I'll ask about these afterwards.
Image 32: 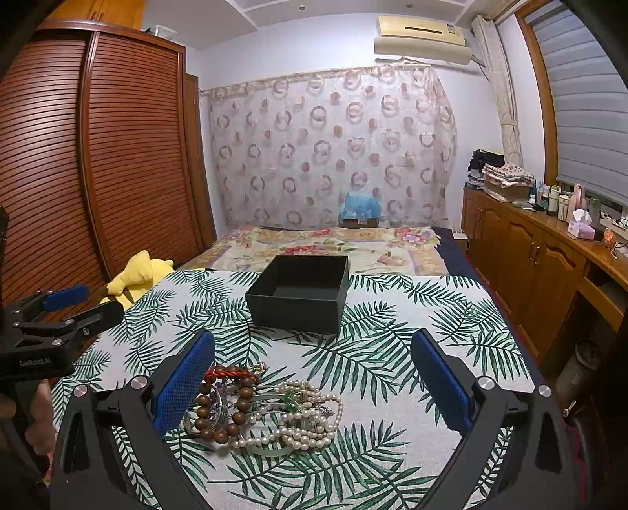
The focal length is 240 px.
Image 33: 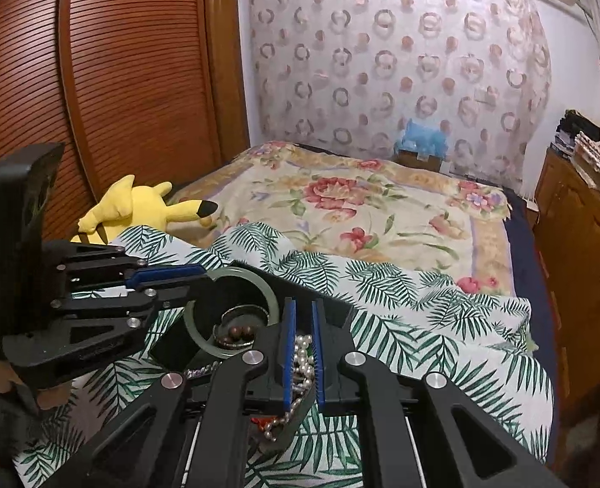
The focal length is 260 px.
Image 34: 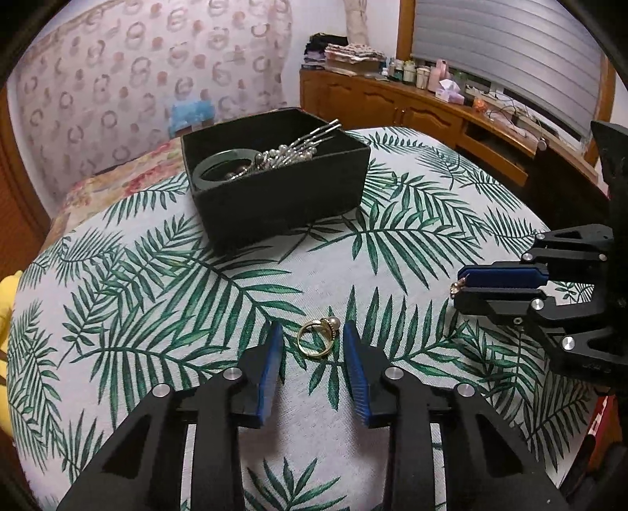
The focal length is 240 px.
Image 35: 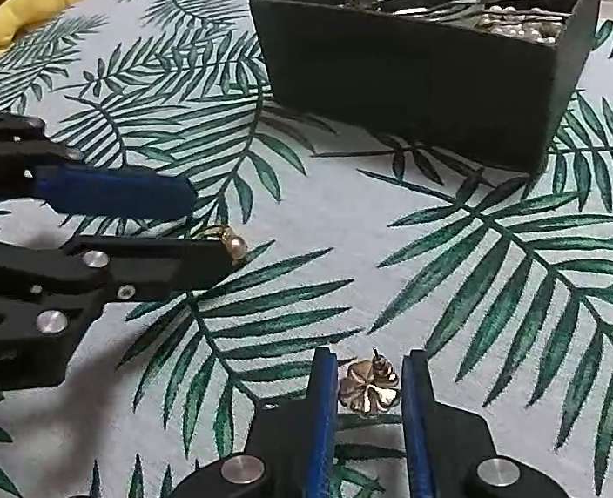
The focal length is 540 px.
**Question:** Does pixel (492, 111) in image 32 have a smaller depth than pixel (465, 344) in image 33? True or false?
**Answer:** false

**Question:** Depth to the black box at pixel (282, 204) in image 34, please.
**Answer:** about 0.5 feet

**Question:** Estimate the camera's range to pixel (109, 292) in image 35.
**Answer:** about 0.5 feet

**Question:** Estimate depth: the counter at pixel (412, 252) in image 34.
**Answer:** about 0.6 feet

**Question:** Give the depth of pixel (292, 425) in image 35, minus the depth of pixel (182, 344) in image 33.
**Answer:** -0.4 feet

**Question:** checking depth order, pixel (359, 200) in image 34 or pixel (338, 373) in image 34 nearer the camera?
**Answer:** pixel (338, 373) in image 34

